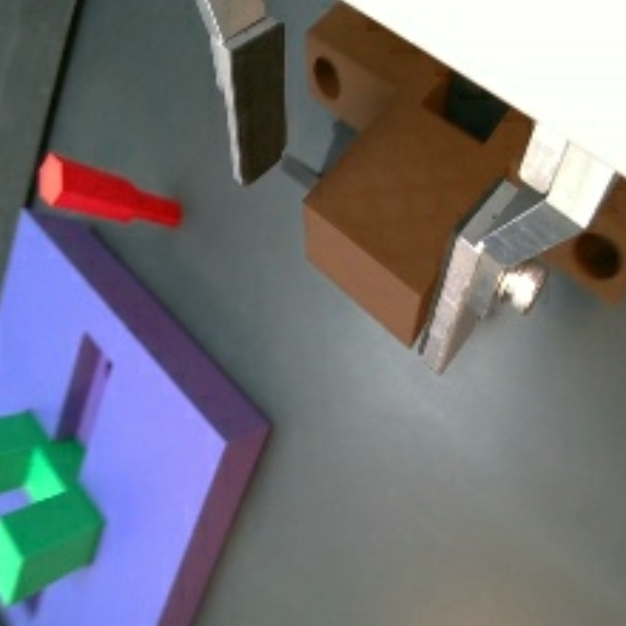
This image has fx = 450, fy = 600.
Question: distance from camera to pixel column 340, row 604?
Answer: It's 28.4 cm away.

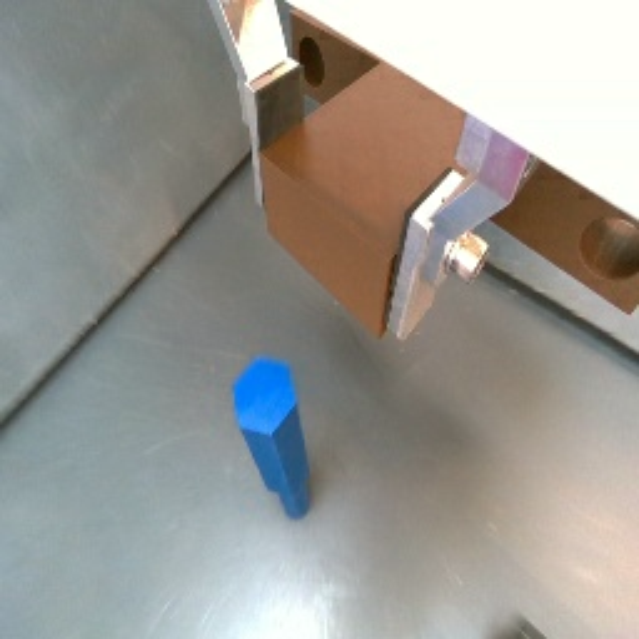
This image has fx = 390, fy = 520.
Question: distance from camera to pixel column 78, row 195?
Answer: It's 26.2 cm away.

